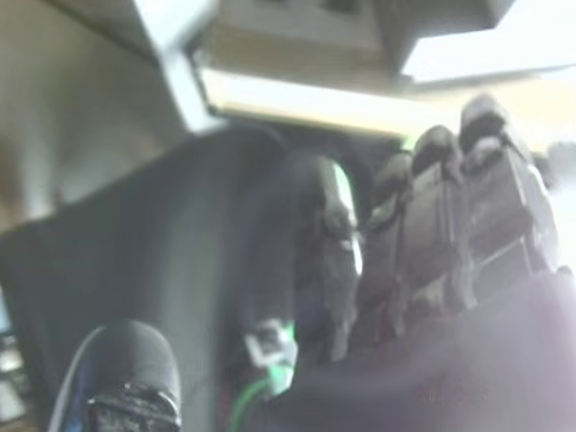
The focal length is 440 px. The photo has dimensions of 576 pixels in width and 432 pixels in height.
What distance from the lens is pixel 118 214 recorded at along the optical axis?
0.82 metres

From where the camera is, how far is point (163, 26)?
504mm

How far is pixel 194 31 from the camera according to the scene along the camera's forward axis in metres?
0.52

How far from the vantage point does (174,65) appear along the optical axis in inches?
21.94

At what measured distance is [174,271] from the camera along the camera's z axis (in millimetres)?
783
